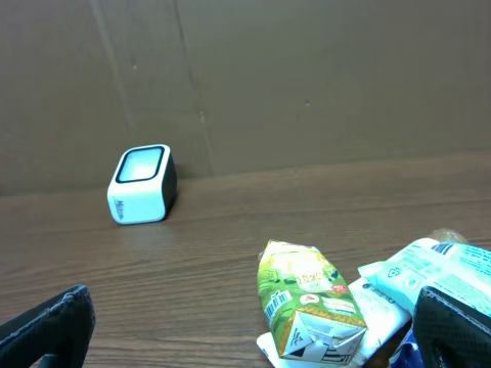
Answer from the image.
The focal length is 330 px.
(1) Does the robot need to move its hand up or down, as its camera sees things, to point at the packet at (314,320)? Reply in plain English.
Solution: In the gripper's camera frame, the direction toward the packet at (314,320) is down.
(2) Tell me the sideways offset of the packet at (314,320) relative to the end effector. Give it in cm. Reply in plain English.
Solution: The side-to-side move that centers the gripper on the packet at (314,320) is 4.3 cm right.
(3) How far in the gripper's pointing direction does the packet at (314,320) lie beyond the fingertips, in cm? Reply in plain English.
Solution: Along where the gripper points, the separation between its tips and the packet at (314,320) is 9.7 cm.
